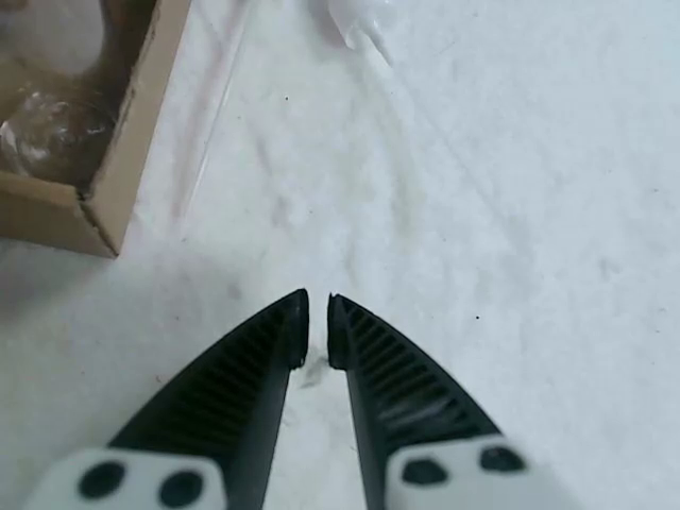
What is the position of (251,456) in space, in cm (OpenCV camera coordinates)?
(-1.9, 3.8, 9.0)

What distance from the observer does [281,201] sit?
0.669 ft

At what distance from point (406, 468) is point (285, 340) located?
0.051m

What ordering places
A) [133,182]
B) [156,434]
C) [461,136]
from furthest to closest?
[461,136]
[133,182]
[156,434]

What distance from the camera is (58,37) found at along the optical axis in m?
0.178

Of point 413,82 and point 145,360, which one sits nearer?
point 145,360

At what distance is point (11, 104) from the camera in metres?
0.174

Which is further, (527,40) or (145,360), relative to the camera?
(527,40)

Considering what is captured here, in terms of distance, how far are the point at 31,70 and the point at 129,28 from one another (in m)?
0.040

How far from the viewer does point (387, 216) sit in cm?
21.6

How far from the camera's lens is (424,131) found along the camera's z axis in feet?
0.770

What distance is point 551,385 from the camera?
219mm

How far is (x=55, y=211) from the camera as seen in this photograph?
0.123 meters

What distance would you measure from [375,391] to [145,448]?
1.75 inches

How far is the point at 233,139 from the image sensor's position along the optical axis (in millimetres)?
205

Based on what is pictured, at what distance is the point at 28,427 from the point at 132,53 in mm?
142

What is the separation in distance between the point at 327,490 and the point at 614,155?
23.0 cm

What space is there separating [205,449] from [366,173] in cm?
15.6

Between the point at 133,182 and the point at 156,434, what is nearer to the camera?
the point at 156,434

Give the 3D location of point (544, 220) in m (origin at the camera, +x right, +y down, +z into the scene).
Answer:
(0.098, -0.018, 0.242)

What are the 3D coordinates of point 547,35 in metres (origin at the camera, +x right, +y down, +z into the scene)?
(0.114, -0.127, 0.278)

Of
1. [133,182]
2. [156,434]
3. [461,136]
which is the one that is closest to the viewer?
[156,434]

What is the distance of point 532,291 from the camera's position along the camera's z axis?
22.9 centimetres
